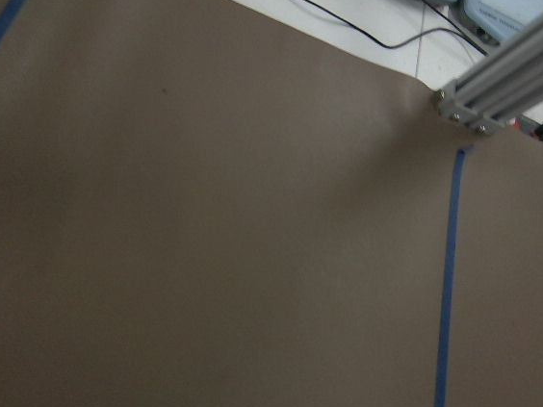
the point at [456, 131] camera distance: 17.5 in.
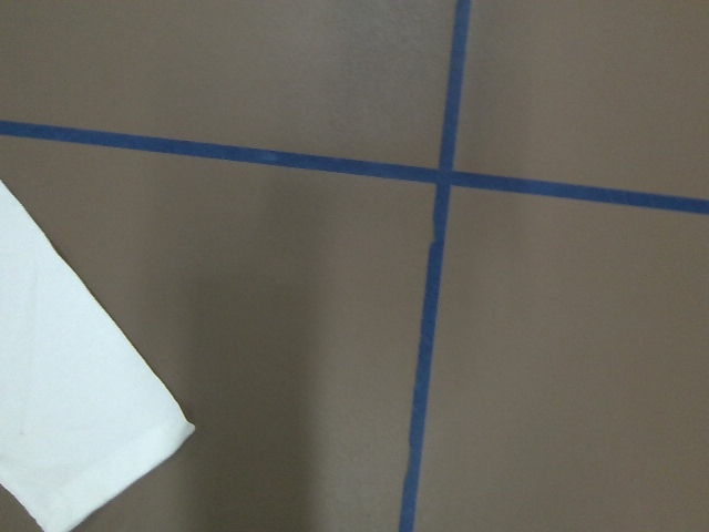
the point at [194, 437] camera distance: 13.7 in.
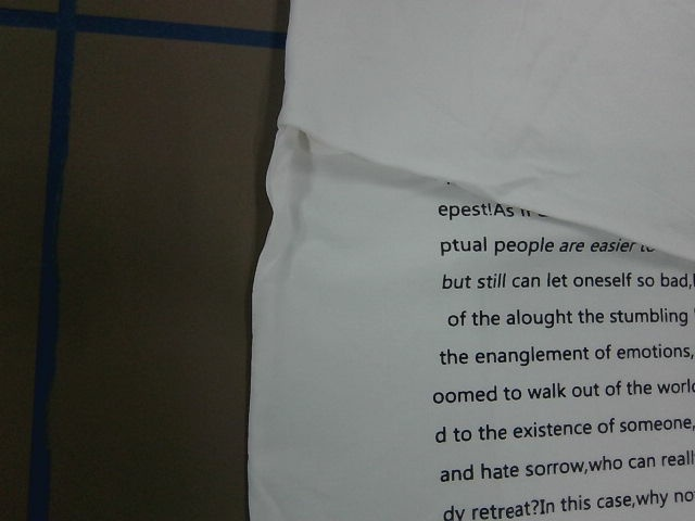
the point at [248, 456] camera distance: 10.9 in.
